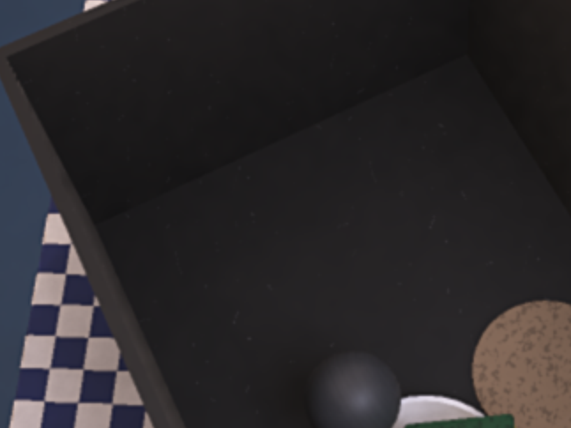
Give the depth of pixel 405,119 relative to the camera. around 37.1 in
Pixel 108,340: less than 15 in from camera? no
So how far away from us is pixel 349,122 in this picture? around 37.3 in
Could you estimate how far pixel 545,204 is from the camera? around 35.7 in
